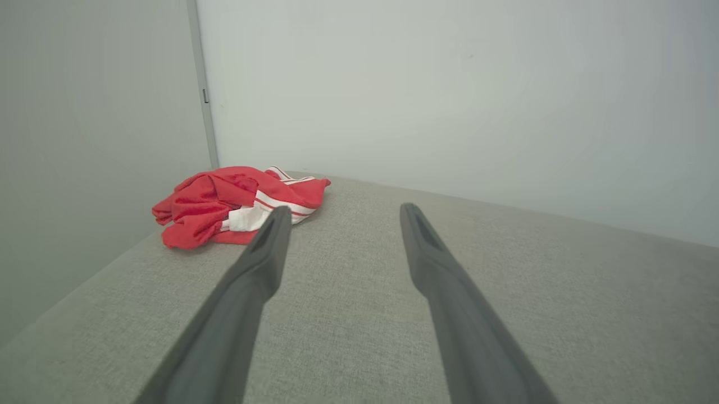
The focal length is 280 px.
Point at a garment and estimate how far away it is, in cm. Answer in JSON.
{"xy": [236, 202], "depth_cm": 36.0}
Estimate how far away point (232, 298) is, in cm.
6.8
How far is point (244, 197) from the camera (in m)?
0.357
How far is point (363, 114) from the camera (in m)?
0.668
